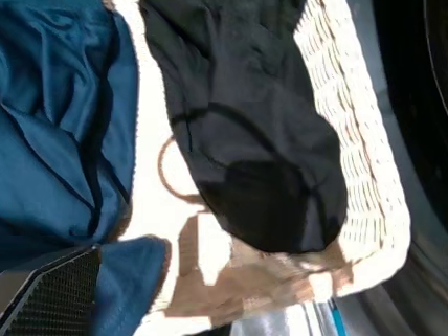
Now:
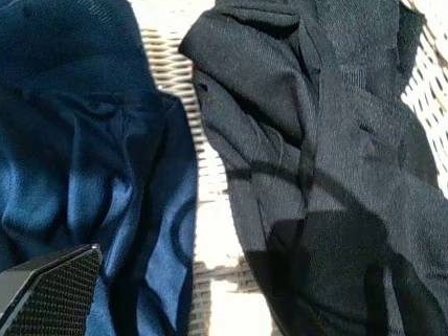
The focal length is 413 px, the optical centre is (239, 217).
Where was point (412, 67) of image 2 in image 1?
[304, 4]
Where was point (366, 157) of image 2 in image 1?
[251, 69]
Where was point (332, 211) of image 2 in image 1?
[226, 105]
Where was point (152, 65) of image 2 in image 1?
out of view
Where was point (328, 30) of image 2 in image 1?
out of view
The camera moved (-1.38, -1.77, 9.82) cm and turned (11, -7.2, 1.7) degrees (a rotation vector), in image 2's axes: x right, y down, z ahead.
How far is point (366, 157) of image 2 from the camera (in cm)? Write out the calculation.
Same point in image 1: (251, 69)
Lens distortion: small
With the camera's turn undone = (251, 69) rotated by (-11, 7.2, -1.7) degrees = (299, 152)
Shift in x = 299 − 366 = -67 px
Pixels from centre = 299 − 239 = 60 px
Depth = (focal length × move right − pixels from centre × move ahead) ÷ shift = (413 × (-1.38) − 60 × 9.82) ÷ (-67) = (-569.94 − 589.2) ÷ (-67) = -1159.14 ÷ (-67) = 17.3 cm
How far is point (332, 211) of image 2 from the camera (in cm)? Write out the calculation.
Same point in image 1: (226, 105)
Lens distortion: small
With the camera's turn undone = (226, 105) rotated by (-11, 7.2, -1.7) degrees = (276, 186)
Shift in x = 276 − 332 = -56 px
Pixels from centre = 276 − 239 = 37 px
Depth = (focal length × move right − pixels from centre × move ahead) ÷ shift = (413 × (-1.38) − 37 × 9.82) ÷ (-56) = (-569.94 − 363.34) ÷ (-56) = -933.28 ÷ (-56) = 16.7 cm
